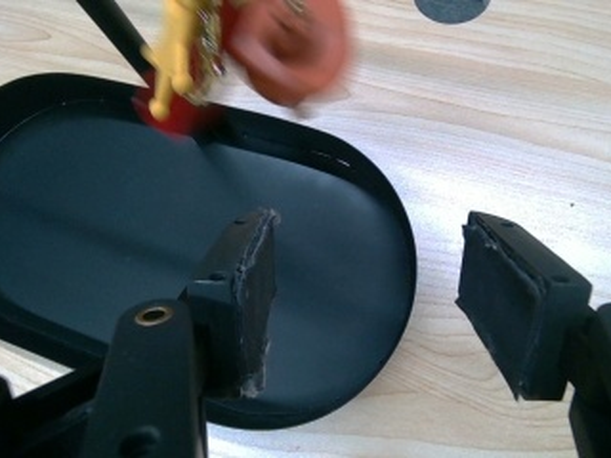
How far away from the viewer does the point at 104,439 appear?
48 mm

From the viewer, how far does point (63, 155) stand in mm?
280

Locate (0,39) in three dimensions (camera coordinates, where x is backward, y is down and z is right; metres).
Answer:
(-0.325, -0.142, -0.226)

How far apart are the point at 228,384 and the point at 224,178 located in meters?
0.191

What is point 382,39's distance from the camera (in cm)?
26.5

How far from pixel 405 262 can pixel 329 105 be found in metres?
0.109

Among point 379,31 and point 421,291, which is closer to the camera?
point 421,291

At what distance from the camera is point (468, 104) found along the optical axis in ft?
0.794

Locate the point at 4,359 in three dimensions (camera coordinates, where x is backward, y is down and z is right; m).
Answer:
(-0.253, 0.076, -0.174)

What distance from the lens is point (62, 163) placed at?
279 mm

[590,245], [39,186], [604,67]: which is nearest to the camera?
[590,245]

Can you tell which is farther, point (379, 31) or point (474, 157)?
point (379, 31)

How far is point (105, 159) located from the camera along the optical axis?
0.273m

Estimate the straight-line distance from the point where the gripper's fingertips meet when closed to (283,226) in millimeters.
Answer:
132

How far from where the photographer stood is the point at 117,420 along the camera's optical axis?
5.0 centimetres

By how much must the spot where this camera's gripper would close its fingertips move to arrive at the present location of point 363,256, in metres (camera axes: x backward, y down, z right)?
(-0.115, 0.009, 0.015)

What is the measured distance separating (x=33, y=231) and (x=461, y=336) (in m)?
0.262

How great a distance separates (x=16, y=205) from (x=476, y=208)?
284mm

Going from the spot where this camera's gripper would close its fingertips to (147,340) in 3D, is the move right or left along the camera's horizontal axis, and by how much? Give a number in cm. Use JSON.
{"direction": "left", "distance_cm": 4.0}

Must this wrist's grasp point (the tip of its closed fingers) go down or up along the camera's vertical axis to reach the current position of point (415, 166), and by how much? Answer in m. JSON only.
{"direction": "up", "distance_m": 0.043}

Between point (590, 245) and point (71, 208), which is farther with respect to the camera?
point (71, 208)

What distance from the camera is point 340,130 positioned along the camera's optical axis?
25.3 centimetres

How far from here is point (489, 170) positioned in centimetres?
22.9

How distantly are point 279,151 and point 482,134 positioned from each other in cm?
12.0

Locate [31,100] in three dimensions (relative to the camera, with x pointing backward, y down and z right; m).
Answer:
(-0.282, -0.084, -0.177)

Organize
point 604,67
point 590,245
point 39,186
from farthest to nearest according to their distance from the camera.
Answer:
point 39,186 > point 604,67 > point 590,245

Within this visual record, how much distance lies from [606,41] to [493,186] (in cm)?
11.8
